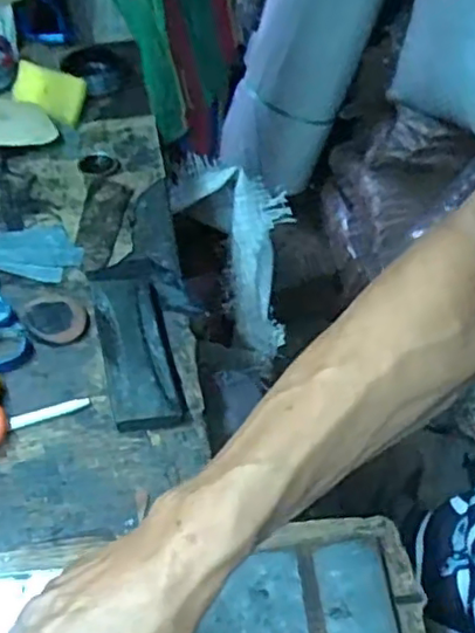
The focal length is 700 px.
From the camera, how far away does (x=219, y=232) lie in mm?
1076

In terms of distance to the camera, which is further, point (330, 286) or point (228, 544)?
point (330, 286)

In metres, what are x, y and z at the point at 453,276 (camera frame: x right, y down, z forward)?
(0.105, -0.018, 0.351)

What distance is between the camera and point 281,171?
2.060 m

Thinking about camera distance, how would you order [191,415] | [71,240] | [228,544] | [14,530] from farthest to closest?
[71,240] > [191,415] > [14,530] > [228,544]

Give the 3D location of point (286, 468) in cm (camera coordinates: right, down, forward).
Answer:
(2.3, 7.3, 32.6)

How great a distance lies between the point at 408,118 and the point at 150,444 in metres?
1.423

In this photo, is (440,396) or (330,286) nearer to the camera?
(440,396)

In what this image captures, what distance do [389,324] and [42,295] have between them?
355 mm

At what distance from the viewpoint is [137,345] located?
0.570 meters

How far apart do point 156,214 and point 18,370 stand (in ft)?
0.826

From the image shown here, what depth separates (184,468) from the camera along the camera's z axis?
0.513m

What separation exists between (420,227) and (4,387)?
1330 mm

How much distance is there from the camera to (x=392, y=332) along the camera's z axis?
1.147ft

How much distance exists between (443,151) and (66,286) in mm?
1334

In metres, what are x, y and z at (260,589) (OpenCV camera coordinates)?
(0.014, 0.167, 0.413)

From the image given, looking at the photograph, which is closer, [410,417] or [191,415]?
[410,417]

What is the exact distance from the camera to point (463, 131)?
1718 millimetres

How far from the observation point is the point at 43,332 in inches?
22.74

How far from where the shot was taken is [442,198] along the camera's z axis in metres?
1.677

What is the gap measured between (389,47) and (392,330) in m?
1.818

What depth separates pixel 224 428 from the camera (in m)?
1.106

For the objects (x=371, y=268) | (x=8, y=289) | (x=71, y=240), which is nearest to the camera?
(x=8, y=289)
